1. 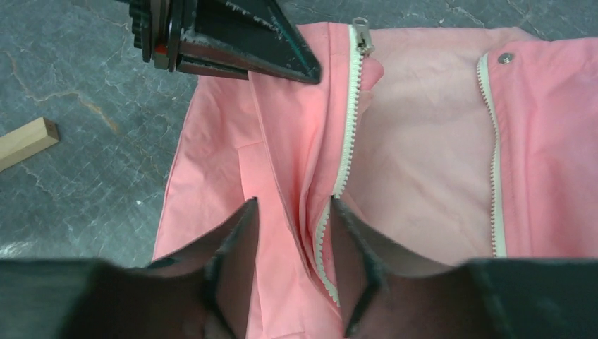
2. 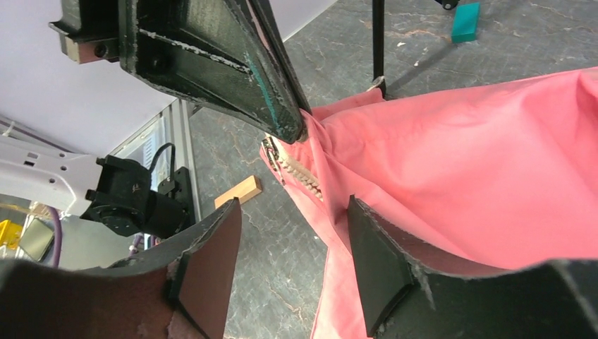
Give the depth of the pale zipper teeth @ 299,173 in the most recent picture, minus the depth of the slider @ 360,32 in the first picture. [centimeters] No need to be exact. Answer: -3
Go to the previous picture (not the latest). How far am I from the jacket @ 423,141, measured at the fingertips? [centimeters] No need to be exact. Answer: 15
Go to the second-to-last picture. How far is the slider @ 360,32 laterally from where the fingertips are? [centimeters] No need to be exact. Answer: right 4
